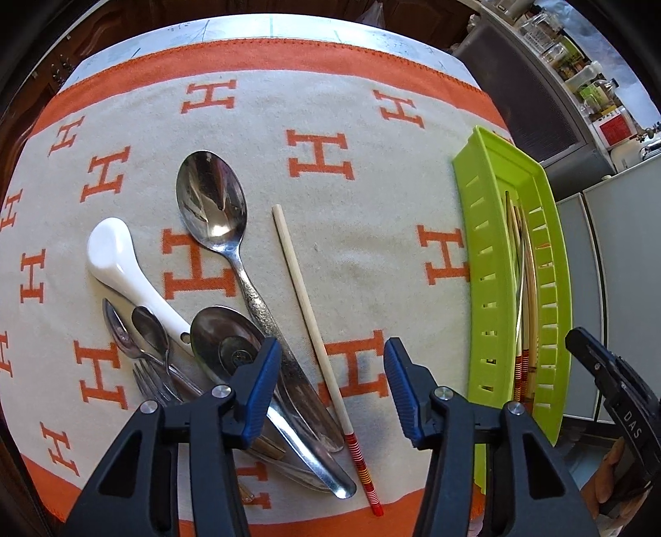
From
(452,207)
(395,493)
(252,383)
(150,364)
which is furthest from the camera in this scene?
(452,207)

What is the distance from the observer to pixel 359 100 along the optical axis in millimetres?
188

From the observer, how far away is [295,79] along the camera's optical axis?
0.18 metres

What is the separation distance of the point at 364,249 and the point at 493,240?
0.318 ft

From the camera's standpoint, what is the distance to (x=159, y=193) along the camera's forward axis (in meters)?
0.14

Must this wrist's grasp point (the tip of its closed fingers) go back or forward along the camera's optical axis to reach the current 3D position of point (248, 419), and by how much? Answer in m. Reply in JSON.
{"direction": "back", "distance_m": 0.061}

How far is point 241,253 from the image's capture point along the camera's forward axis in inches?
5.76

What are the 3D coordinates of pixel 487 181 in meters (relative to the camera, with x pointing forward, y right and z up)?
(0.156, 0.121, 0.075)

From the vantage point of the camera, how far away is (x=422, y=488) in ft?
0.48

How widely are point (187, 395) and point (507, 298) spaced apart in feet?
0.69

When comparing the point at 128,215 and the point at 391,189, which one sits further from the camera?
the point at 391,189

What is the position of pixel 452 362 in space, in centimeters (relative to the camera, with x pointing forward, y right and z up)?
(16.8, 9.3, -6.2)

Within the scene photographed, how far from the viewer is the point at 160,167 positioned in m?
0.14

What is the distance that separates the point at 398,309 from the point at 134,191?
0.20 meters

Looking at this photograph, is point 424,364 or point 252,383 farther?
point 424,364

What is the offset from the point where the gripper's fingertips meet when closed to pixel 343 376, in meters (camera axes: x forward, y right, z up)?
(0.019, 0.009, -0.024)

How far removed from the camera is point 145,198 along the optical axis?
0.14 m

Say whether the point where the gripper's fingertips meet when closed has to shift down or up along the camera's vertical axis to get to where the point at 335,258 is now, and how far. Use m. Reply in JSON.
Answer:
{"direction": "up", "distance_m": 0.048}

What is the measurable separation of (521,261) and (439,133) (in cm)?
15.0

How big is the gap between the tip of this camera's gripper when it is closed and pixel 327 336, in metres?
0.02

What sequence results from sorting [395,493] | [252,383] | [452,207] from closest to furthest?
[252,383], [395,493], [452,207]

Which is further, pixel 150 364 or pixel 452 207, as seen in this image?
pixel 452 207

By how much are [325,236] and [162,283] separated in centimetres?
10.8

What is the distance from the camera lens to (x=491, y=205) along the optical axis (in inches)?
6.12

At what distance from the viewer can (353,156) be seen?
0.17 meters

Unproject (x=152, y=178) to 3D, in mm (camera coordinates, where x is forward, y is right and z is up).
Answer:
(138, -125, 73)

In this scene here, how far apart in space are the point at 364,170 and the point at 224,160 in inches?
3.98
